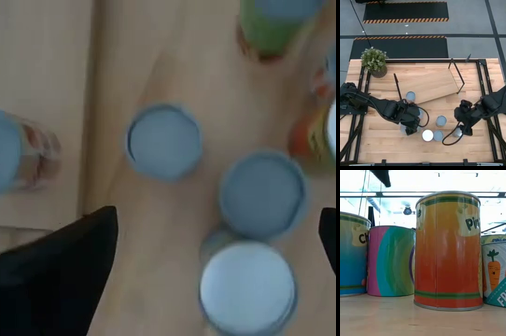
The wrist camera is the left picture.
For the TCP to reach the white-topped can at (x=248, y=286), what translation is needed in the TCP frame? In the end effector's own frame, reaching the white-topped can at (x=248, y=286) takes a move of 2.5 cm right, 9.2 cm down and 7.3 cm forward.
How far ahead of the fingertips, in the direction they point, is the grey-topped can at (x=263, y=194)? The fingertips would come level with the grey-topped can at (x=263, y=194) after a forward move of 11.3 cm.
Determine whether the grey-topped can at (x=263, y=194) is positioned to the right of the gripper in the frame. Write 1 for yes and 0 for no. 1
